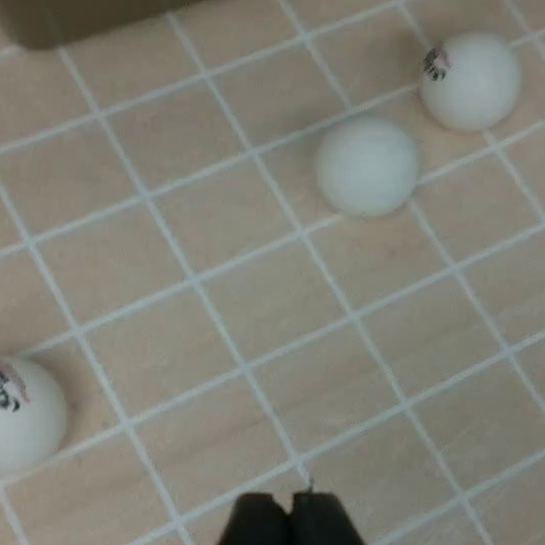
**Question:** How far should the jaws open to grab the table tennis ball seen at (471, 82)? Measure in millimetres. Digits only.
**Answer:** 37

